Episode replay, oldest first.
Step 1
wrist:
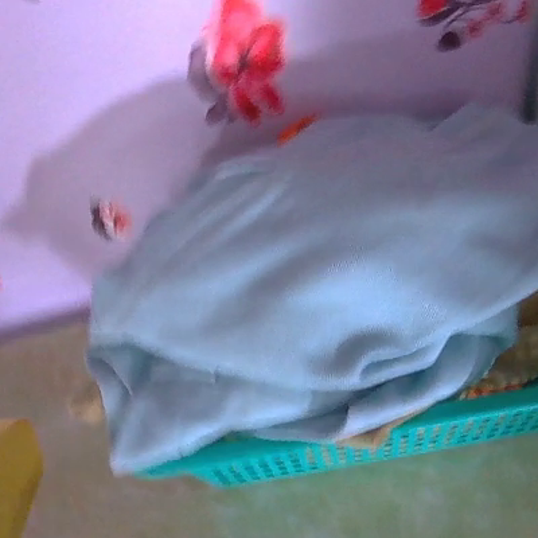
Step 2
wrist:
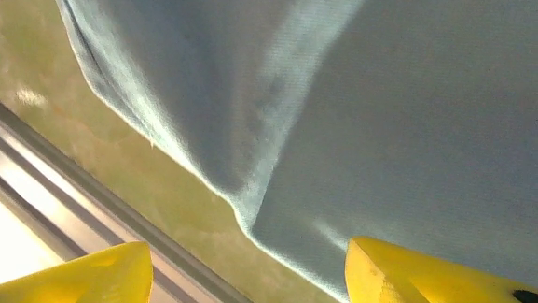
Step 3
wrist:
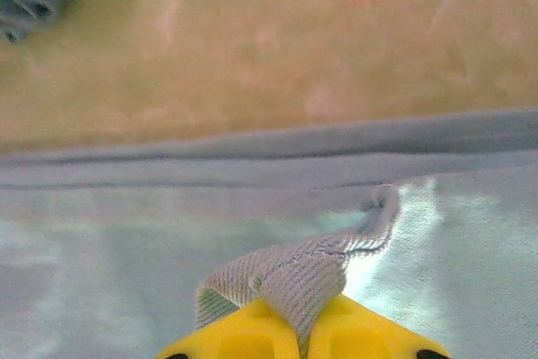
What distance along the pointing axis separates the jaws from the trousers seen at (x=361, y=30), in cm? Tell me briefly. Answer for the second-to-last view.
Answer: Looks like 8.1 centimetres.
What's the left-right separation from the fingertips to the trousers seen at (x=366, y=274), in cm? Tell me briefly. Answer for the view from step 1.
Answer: 4.0 centimetres to the right or so.
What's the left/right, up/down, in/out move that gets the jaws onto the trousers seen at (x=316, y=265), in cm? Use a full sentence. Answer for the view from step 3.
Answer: I'd say 0.3 centimetres to the right, 1.6 centimetres up and 0.0 centimetres forward.
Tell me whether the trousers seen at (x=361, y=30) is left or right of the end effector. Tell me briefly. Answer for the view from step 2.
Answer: My answer: right.
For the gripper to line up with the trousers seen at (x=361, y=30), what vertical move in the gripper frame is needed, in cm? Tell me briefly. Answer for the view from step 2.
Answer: It's 4.1 centimetres up.
